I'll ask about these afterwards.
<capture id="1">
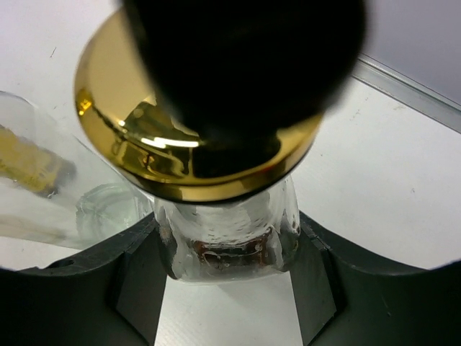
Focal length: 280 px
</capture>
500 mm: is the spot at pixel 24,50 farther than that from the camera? no
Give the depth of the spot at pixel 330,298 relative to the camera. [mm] 72
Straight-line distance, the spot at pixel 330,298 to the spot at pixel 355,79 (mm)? 327
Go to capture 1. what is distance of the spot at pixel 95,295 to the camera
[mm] 61
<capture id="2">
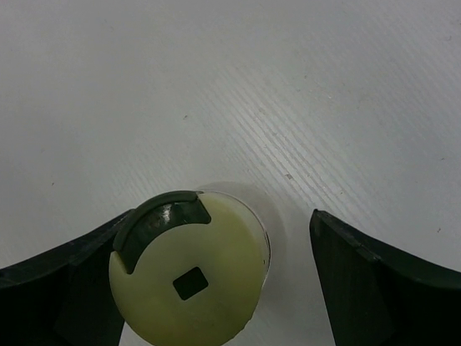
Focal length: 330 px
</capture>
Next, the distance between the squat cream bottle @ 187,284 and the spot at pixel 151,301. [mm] 12
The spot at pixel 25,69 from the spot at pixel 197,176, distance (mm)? 149
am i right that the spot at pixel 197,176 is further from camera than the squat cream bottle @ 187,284 yes
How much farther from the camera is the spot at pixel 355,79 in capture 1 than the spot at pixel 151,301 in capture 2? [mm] 245
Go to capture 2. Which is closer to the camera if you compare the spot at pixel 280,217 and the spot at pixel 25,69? spot at pixel 280,217
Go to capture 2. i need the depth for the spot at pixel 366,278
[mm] 88
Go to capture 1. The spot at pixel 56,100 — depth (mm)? 349
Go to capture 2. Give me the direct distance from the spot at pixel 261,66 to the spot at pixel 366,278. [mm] 150
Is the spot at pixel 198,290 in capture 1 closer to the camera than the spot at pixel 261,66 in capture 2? no
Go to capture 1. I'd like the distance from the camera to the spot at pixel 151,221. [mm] 120
